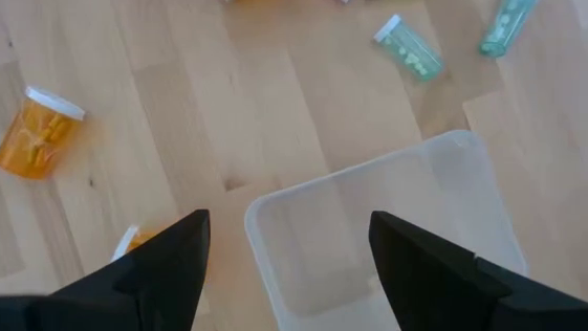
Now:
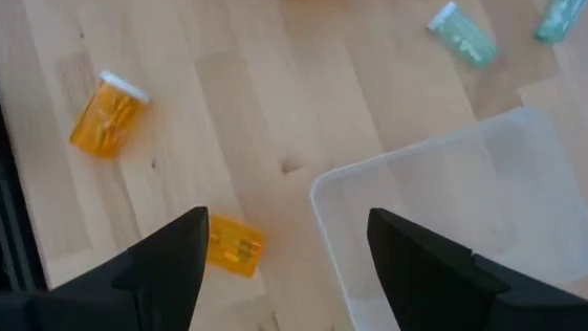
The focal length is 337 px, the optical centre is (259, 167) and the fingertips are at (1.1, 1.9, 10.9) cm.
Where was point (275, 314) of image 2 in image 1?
out of view
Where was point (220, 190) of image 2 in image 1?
[162, 207]
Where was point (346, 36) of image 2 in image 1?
[292, 48]
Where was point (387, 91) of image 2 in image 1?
[333, 106]
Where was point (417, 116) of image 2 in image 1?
[363, 132]
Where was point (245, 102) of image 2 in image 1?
[187, 116]
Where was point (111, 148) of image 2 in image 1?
[43, 167]
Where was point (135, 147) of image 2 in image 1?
[71, 165]
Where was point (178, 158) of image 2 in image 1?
[117, 176]
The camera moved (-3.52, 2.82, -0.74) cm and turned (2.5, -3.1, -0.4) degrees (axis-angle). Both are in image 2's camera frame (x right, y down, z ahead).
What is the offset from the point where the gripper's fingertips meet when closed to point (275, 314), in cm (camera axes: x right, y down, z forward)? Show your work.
In image 1: out of view, so can't triangulate
Depth by eye: about 29.7 cm
Right of the camera = (x - centre x) * depth / focal length = (275 - 259) * 29.7 / 337 = 1.4 cm
Down from the camera = (y - centre y) * depth / focal length = (314 - 167) * 29.7 / 337 = 13.0 cm
Offset = (right, down, depth) - fingertips = (1.4, 13.0, 29.7) - (1.1, 1.9, 10.9) = (0.3, 11.1, 18.8) cm
Between the fingers? no
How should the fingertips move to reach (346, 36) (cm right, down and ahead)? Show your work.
In image 1: (292, 48)
Lens distortion: small
Without the rotation = (292, 48) rotated by (-2.5, 3.1, 0.4) degrees = (311, 64)
Parallax in x = 311 - 346 = -35 px
Pixels from centre = 311 - 259 = 52 px
Depth = (focal length * move right - pixels from centre * move ahead) / parallax = (337 * (-3.52) - 52 * (-0.74)) / (-35) = (-1186.24 - (-38.48)) / (-35) = -1147.76 / (-35) = 32.8 cm
Right of the camera = (x - centre x) * depth / focal length = (346 - 259) * 32.8 / 337 = 8.5 cm
Down from the camera = (y - centre y) * depth / focal length = (36 - 167) * 32.8 / 337 = -12.8 cm
Offset = (right, down, depth) - fingertips = (8.5, -12.8, 32.8) - (1.1, 1.9, 10.9) = (7.4, -14.7, 21.9) cm
Between the fingers? no
